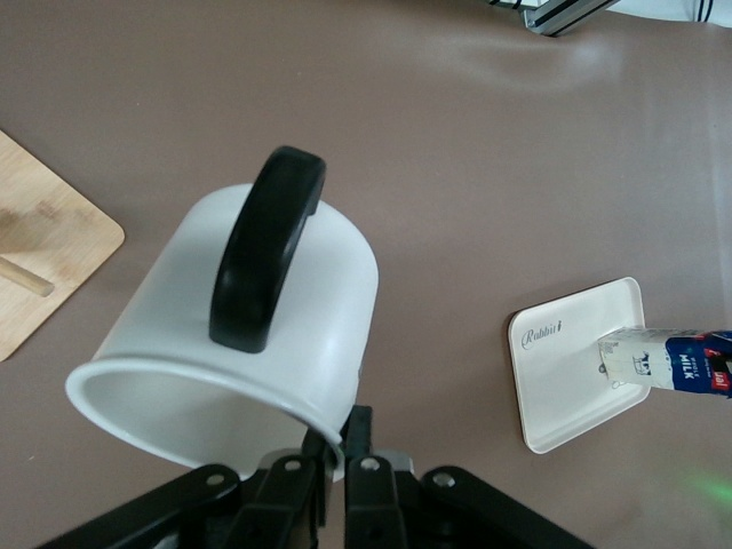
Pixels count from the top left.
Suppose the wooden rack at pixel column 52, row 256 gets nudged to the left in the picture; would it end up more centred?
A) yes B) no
B) no
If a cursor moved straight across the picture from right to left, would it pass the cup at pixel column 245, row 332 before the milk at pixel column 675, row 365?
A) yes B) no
B) no
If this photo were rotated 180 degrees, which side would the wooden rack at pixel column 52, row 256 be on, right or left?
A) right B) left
A) right
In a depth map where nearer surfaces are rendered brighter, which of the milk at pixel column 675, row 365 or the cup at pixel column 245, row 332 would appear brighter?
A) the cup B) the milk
A) the cup
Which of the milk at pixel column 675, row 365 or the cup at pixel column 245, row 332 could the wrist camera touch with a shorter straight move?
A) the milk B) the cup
B) the cup
